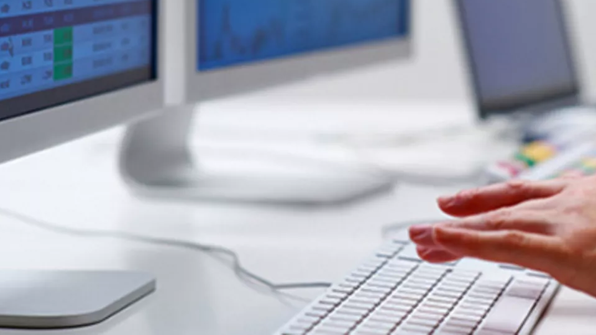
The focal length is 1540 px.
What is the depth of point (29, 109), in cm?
85.6
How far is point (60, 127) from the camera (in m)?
0.876
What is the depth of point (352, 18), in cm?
126.5
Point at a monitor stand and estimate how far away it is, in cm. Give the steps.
Position in the image: (184, 179)
Endpoints: (121, 152), (390, 186)
Size in pixels = √((390 - 121)² + (186 - 152)²) = 271 px
True size ≈ 20.1 cm
Depth = focal length × true size / size in pixels = 1540 × 20.1 / 271 = 114.2 cm
